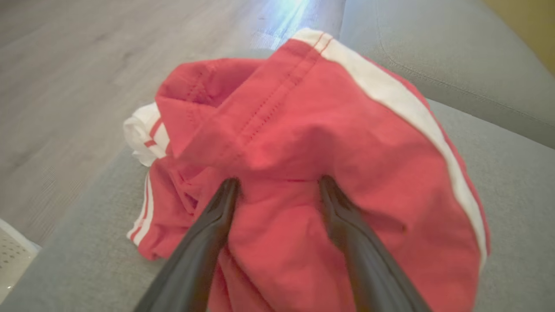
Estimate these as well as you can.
[request] How far is the grey seat cushion near (512, 173) from the garment near (304, 108)? In cm, please.
[reply] The distance is about 27.8cm.
[request] How far is pixel (413, 186) from where the picture was taken? In cm, please.
[reply] 8.0cm or so.
[request] How far off is pixel (357, 249) from pixel (276, 13)? In cm, please.
[reply] About 143.9cm apart.
[request] Tell me the distance from the viewpoint to the grey seat cushion near (512, 173). In cm, please.
[reply] About 21.7cm from the camera.
[request] Which is nearest the camera out of pixel (357, 249) and pixel (276, 13)?
[reply] Pretty sure it's pixel (357, 249).
[request] pixel (503, 228) or the garment near (304, 108) nearer to camera
[reply] The garment near (304, 108) is closer.
[request] Compute the depth of pixel (321, 281) in camera coordinates. In cm, please.
[reply] Depth: 8.3cm.
